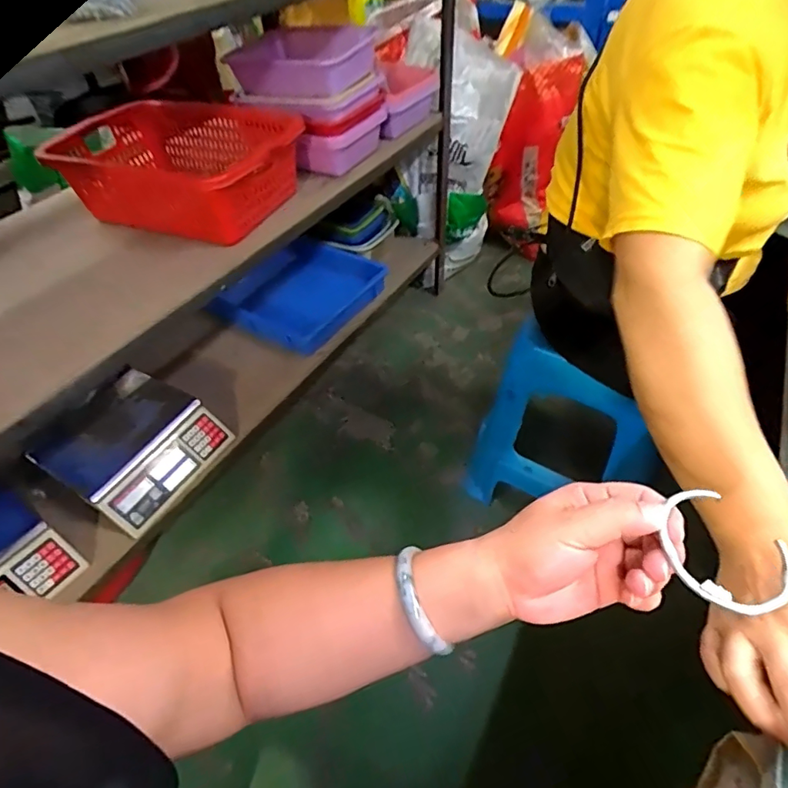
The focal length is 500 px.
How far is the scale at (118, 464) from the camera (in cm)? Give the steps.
Edge pixels: (86, 502), (193, 396)
Real size ~ 32.3 cm
Size in pixels = sqrt((193 - 86)**2 + (502 - 396)**2) = 151 px
Depth = focal length * real size / size in pixels = 500 * 32.3 / 151 = 107.0 cm
